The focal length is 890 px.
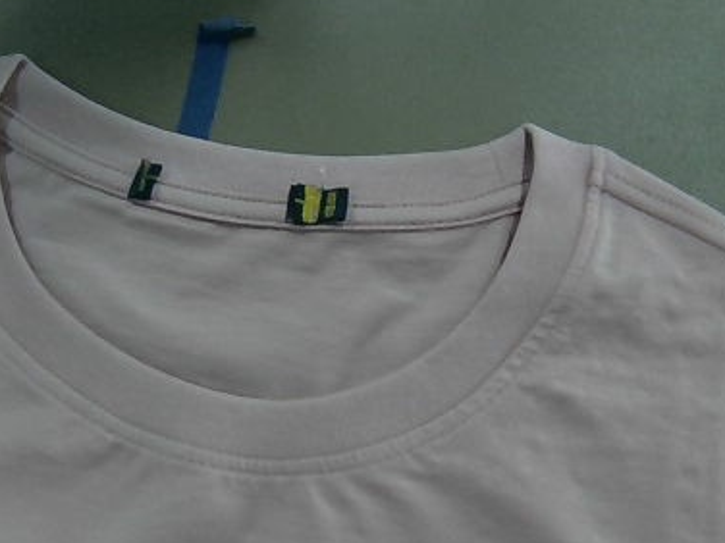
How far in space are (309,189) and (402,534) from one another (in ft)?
0.329

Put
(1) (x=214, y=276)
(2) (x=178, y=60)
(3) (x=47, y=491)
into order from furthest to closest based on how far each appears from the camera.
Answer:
1. (2) (x=178, y=60)
2. (1) (x=214, y=276)
3. (3) (x=47, y=491)

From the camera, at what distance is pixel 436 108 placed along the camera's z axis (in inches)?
10.65

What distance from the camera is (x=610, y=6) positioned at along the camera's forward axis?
28.2 cm

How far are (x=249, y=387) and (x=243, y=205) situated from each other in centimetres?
5.4

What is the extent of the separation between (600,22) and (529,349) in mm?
108

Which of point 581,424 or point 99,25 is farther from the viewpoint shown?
point 99,25

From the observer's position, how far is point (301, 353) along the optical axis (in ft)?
0.799

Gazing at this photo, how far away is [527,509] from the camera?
8.97 inches

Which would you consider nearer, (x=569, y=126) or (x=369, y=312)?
(x=369, y=312)

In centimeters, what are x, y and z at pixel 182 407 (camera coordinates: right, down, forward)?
(-4.9, 3.7, 23.8)

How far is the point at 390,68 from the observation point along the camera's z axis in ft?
0.903

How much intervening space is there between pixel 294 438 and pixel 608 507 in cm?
8.4

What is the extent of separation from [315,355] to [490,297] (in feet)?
0.168

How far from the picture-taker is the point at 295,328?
246 mm

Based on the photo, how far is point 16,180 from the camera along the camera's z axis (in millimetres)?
264

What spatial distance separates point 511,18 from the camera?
0.281 meters

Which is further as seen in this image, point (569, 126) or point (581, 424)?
point (569, 126)

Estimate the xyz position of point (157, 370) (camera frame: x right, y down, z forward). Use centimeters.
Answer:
(-5.6, 2.7, 24.2)

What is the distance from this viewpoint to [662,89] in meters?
0.272

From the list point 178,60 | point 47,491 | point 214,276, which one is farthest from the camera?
point 178,60

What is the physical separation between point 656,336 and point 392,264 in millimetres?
74

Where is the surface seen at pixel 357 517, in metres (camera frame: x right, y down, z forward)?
(-0.001, 0.064, 0.228)
